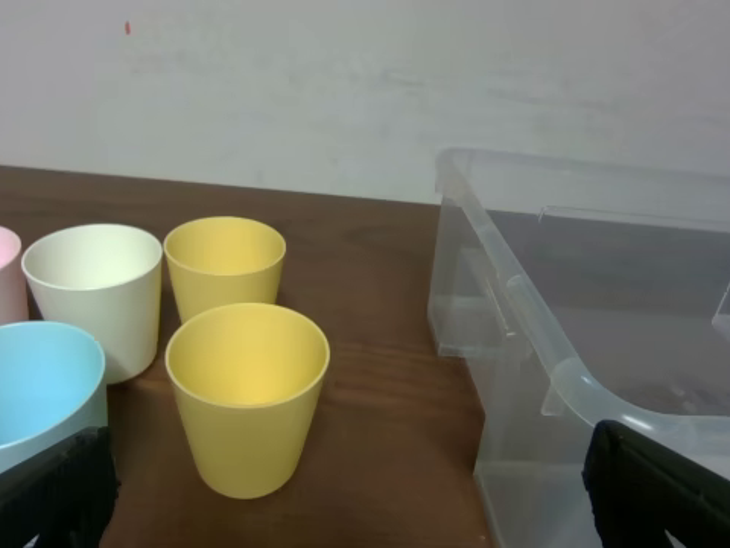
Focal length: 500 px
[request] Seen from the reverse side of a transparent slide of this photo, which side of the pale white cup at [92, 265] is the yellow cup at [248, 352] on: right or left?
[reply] Left.
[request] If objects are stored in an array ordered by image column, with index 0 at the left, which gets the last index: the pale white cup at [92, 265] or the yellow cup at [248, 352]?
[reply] The yellow cup.
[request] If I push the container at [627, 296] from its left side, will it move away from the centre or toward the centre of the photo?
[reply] Away from the centre.
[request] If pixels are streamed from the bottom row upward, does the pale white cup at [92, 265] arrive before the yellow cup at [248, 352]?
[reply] No.
